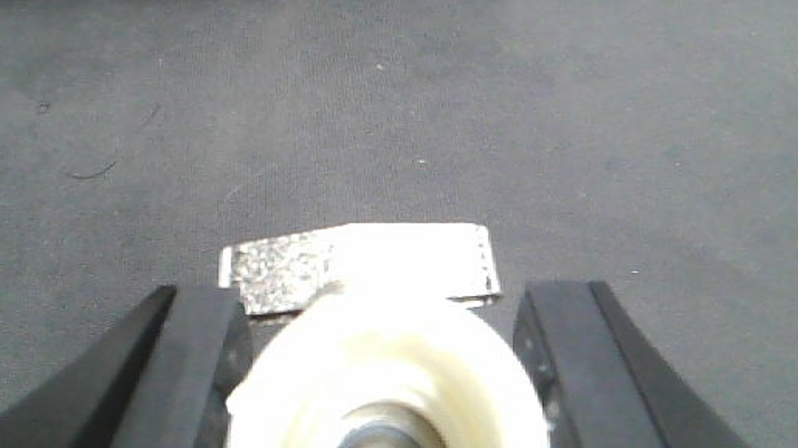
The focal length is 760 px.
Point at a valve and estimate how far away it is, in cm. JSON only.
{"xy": [355, 265], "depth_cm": 15.3}
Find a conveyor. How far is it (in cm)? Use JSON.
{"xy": [510, 89], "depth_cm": 67.5}
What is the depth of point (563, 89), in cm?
67.2
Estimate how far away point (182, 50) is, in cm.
72.6
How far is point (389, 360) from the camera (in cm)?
11.3
